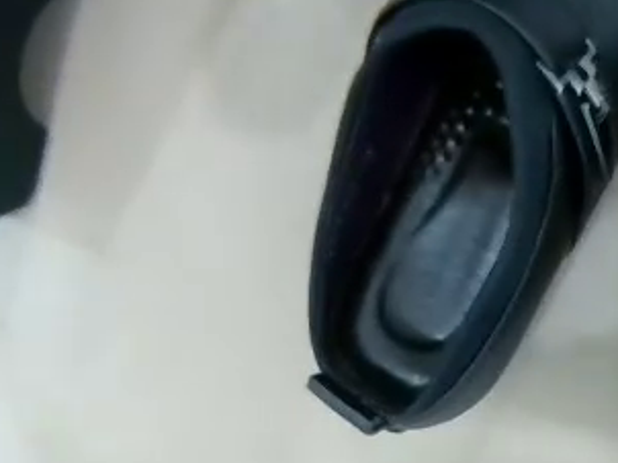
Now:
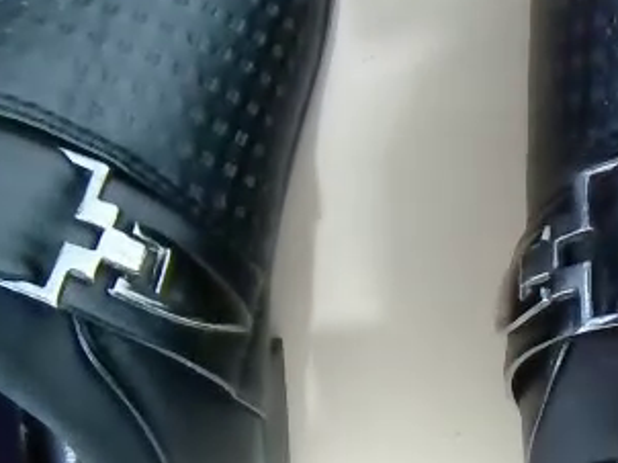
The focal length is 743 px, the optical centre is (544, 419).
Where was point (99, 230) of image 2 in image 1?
[586, 75]
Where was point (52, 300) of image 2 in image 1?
[558, 89]
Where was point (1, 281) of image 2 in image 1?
[539, 64]
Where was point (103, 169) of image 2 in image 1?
[593, 50]
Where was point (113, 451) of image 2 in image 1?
[537, 187]
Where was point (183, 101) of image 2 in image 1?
out of view
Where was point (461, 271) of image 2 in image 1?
out of view
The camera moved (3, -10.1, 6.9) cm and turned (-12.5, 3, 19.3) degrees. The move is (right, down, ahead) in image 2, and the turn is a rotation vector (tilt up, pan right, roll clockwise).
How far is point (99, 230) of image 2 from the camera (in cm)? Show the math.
Match in image 1: (586, 75)
Lens distortion: too large to triangulate
Depth by eye ≈ 9.5 cm
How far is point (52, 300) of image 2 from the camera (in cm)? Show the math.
Match in image 1: (558, 89)
Lens distortion: too large to triangulate
Depth by eye ≈ 8.9 cm
